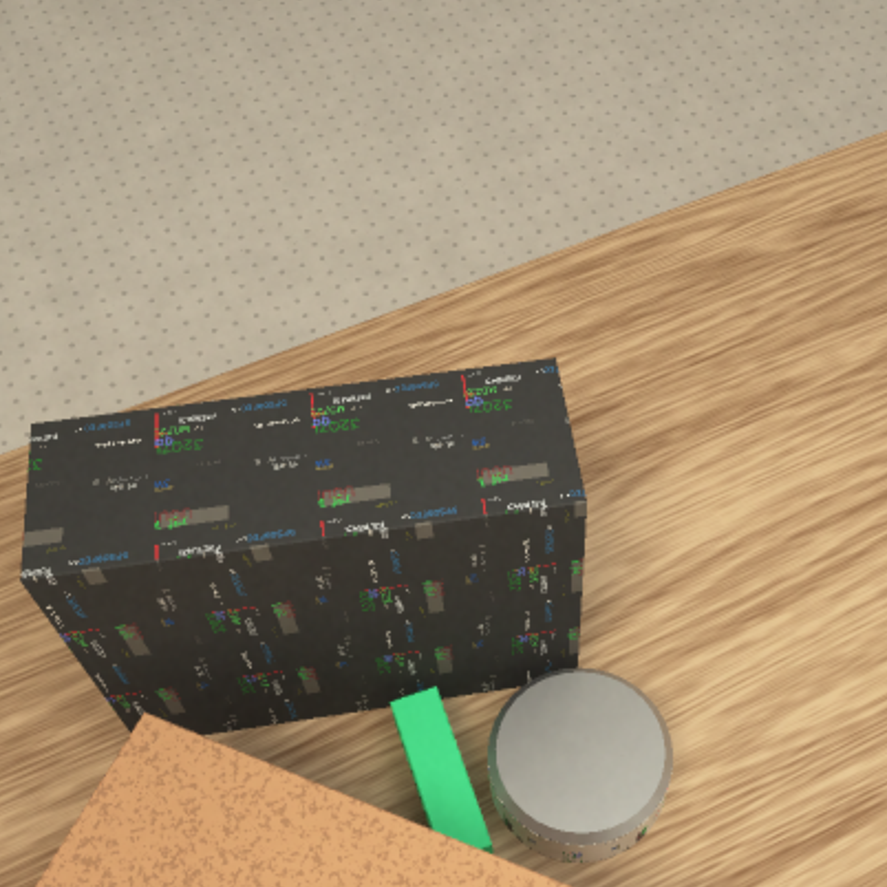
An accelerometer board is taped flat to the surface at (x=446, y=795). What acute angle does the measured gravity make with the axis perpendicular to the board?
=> approx. 0°
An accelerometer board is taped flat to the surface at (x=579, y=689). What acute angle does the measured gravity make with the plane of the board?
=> approx. 90°
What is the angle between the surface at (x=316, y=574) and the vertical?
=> approx. 0°
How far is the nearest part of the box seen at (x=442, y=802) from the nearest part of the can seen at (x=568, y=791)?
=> approx. 0.9 centimeters
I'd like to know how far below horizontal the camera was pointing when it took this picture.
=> approx. 55°
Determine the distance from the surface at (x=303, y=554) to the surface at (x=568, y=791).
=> approx. 16.7 centimeters
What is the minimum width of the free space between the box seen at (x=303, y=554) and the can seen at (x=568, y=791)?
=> approx. 0.7 centimeters
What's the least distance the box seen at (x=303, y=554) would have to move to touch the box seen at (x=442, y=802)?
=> approx. 0.5 centimeters
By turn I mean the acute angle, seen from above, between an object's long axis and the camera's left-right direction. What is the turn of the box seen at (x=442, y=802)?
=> approx. 72°
